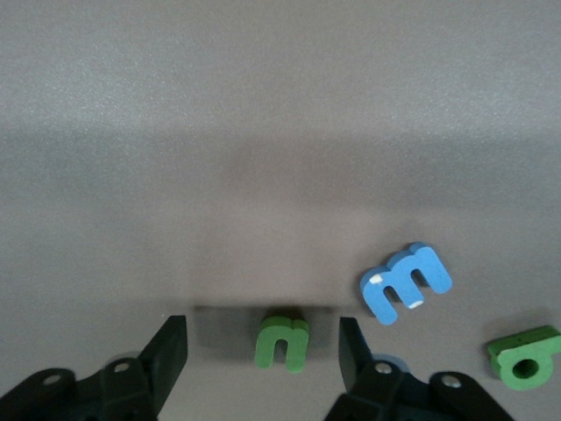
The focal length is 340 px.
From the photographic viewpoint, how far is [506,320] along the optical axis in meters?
0.159

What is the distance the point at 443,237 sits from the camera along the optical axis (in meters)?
0.150

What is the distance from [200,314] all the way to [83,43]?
0.126m

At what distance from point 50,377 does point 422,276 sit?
142 mm

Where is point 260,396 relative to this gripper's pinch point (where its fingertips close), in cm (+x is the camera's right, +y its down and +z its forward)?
(-0.1, 3.0, 0.6)

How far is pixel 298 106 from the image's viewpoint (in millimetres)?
139

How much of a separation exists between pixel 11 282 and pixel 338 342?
0.157 metres

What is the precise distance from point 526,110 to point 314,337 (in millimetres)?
134

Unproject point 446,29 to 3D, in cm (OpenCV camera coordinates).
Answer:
(6.4, -7.2, 13.2)

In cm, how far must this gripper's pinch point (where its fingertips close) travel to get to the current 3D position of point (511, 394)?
12.7

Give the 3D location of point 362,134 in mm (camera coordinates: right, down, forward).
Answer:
(33, -33, 141)

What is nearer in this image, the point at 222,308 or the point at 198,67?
the point at 198,67

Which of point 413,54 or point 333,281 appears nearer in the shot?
point 413,54

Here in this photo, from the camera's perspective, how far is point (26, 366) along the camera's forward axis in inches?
6.64

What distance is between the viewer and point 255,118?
14.1cm

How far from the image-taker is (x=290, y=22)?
132 mm

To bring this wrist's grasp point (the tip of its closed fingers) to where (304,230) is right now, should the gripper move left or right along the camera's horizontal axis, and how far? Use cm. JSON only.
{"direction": "right", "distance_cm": 2.0}

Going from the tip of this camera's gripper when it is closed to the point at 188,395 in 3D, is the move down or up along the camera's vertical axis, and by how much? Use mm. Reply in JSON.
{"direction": "down", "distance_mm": 29}

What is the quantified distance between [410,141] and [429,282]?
0.061 metres

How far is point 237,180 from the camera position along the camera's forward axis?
14.6cm

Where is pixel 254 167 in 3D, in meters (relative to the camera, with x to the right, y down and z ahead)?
(-0.012, -0.020, 0.145)

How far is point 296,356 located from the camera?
156 millimetres

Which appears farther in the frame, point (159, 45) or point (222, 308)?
point (222, 308)

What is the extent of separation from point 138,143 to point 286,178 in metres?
0.064

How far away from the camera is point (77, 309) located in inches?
6.34
